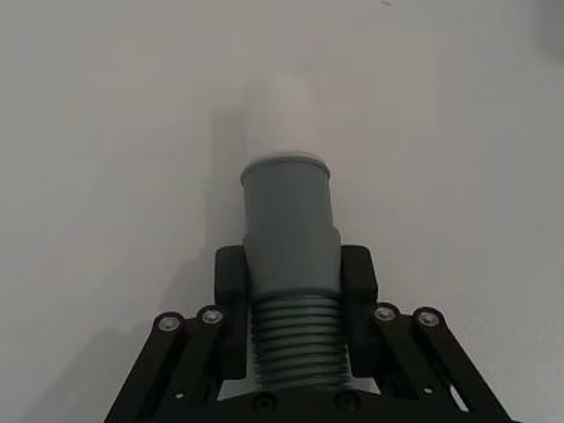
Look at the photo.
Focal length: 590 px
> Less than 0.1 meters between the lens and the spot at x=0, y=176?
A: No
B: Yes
A
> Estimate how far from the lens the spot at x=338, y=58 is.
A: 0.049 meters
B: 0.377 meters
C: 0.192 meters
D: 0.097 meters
C
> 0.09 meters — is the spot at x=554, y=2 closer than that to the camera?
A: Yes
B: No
B
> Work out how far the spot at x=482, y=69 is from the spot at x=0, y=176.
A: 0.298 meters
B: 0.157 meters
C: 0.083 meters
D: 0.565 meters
B
